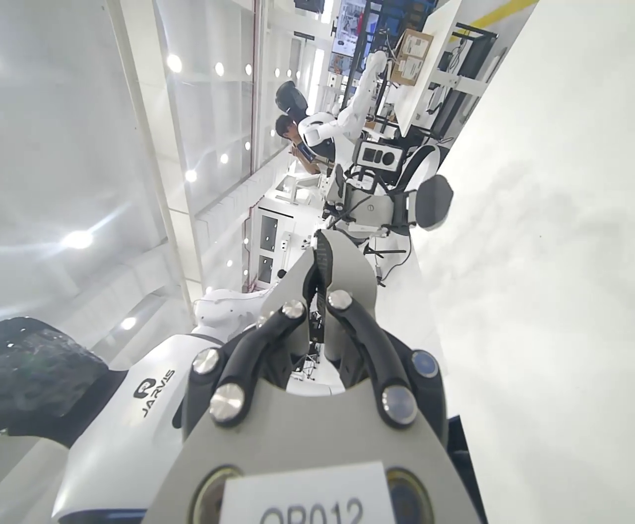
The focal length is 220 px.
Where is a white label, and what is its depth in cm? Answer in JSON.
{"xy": [353, 493], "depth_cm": 4.4}
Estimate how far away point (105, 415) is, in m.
0.363
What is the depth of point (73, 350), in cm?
43.7
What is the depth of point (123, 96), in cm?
288.7
